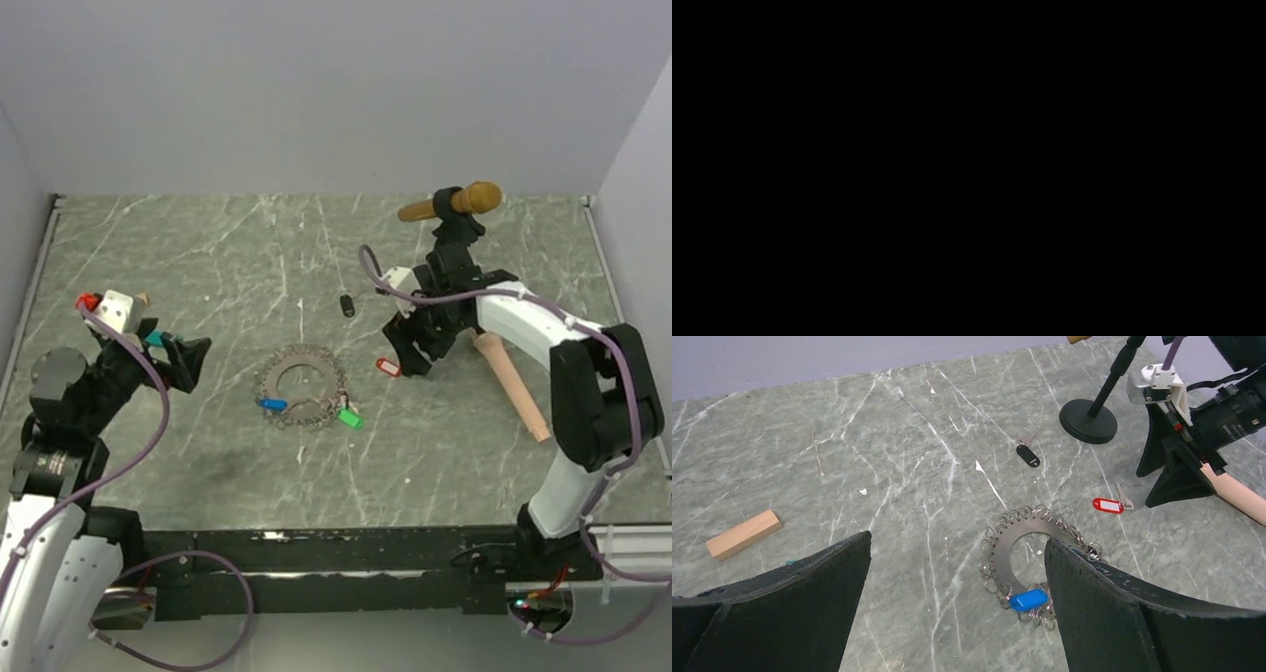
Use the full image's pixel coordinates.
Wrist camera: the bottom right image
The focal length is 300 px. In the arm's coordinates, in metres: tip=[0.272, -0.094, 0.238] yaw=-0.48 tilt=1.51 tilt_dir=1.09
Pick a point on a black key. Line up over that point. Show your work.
Black key: pixel (1028, 455)
Where the gripper would land: (936, 640)
Gap right in the picture ≈ 0.130 m
Gap up in the picture ≈ 0.290 m
Picture right, in the arm's axes = (cos(yaw), sin(yaw)) = (cos(-0.48), sin(-0.48)) = (0.887, -0.462)
Picture up, in the arm's axes = (-sin(yaw), cos(yaw)) = (0.462, 0.887)
Move = gap right * picture right + gap up * picture up = 0.130 * (0.887, -0.462) + 0.290 * (0.462, 0.887) = (0.249, 0.197) m
Target = tip + move = (0.272, -0.094) + (0.249, 0.197) = (0.521, 0.103) m
Distance to move = sqrt(0.249^2 + 0.197^2) = 0.318 m
Lined up already (within 0.02 m)? 0.318 >= 0.02, so no
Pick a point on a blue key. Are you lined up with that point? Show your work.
Blue key: pixel (1029, 599)
Where the gripper would land: (936, 640)
Gap right in the picture ≈ 0.104 m
Gap up in the picture ≈ 0.044 m
Picture right, in the arm's axes = (cos(yaw), sin(yaw)) = (cos(-0.48), sin(-0.48)) = (0.887, -0.462)
Picture up, in the arm's axes = (-sin(yaw), cos(yaw)) = (0.462, 0.887)
Move = gap right * picture right + gap up * picture up = 0.104 * (0.887, -0.462) + 0.044 * (0.462, 0.887) = (0.113, -0.009) m
Target = tip + move = (0.272, -0.094) + (0.113, -0.009) = (0.385, -0.103) m
Distance to move = sqrt(0.113^2 + (-0.009)^2) = 0.113 m
Lined up (within 0.02 m)? 0.113 >= 0.02, so no
